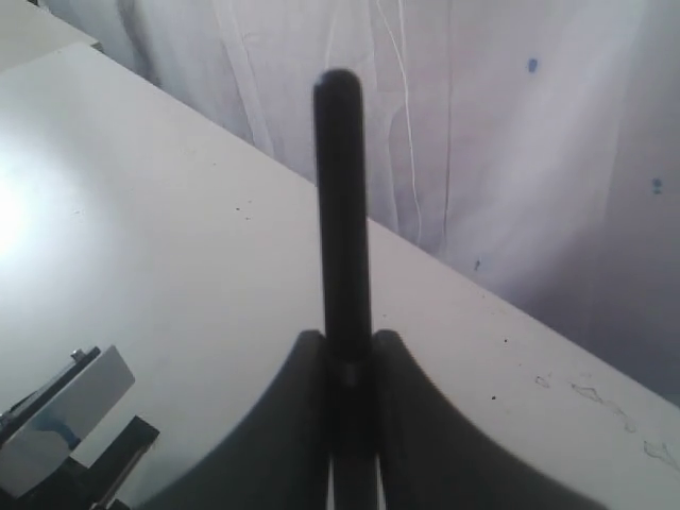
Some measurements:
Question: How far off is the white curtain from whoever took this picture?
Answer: around 41.8 centimetres

